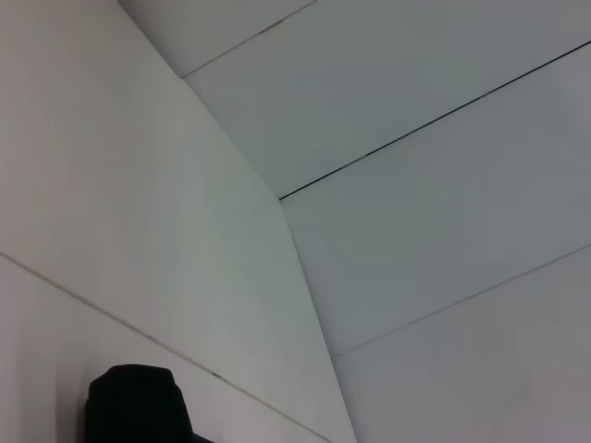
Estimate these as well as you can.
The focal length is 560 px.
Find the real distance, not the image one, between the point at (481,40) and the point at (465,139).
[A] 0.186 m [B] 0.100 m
[A] 0.186 m

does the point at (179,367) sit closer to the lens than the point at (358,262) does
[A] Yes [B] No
[A] Yes

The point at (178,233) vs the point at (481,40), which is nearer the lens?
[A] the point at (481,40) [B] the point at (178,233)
[B] the point at (178,233)

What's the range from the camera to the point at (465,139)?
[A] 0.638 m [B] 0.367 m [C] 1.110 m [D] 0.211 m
[C] 1.110 m

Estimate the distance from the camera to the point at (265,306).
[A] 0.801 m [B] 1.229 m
[A] 0.801 m

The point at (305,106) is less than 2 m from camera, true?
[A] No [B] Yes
[B] Yes

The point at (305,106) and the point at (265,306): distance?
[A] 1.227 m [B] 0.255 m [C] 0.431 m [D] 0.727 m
[C] 0.431 m

